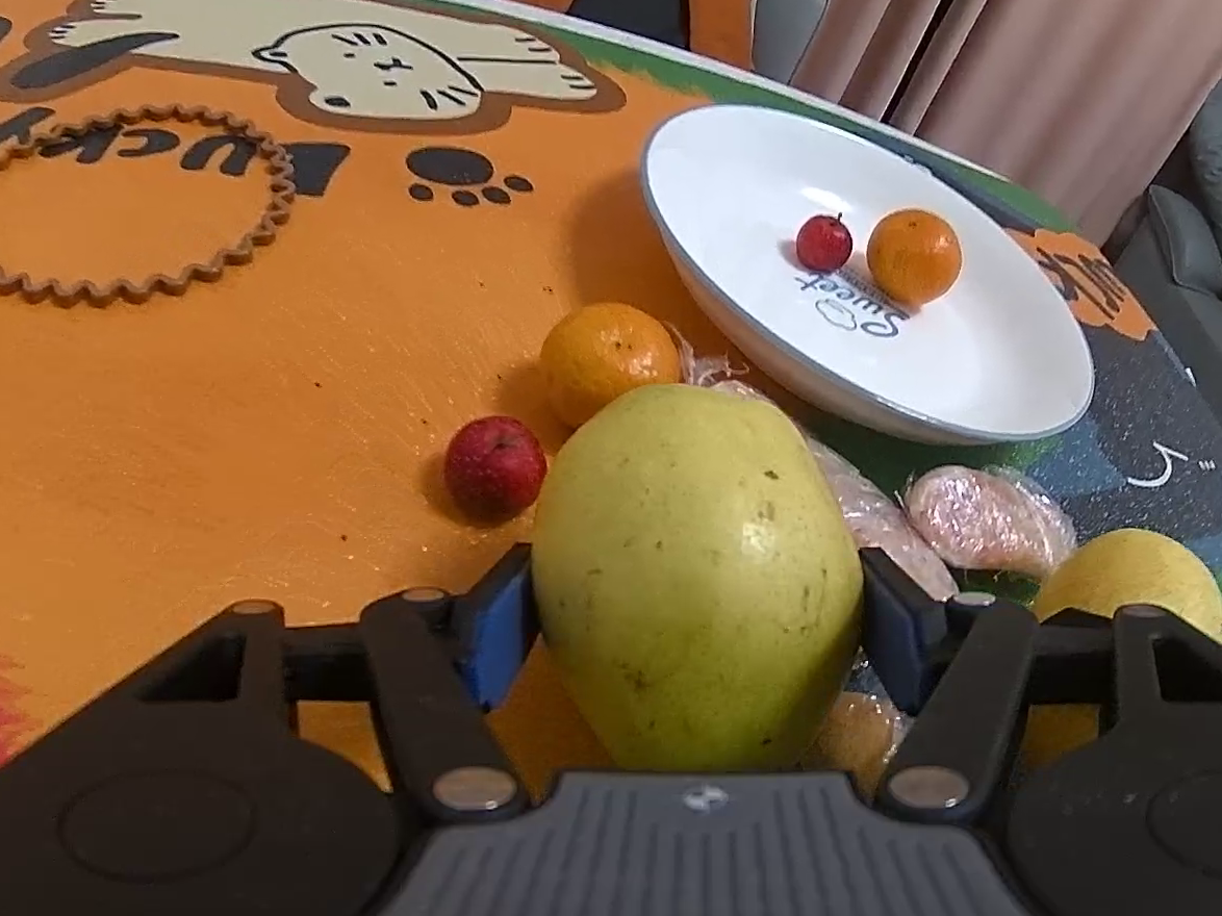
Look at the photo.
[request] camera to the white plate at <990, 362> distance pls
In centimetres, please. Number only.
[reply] 32.7
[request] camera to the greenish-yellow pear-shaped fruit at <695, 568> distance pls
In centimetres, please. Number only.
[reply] 11.5
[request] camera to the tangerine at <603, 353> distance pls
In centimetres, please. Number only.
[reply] 20.8
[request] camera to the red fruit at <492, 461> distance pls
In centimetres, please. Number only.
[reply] 18.5
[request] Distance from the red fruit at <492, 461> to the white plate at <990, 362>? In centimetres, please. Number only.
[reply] 23.0
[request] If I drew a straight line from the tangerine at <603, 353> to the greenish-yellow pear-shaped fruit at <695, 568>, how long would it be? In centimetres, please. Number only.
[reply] 10.3
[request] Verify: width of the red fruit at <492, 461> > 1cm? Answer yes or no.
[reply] Yes
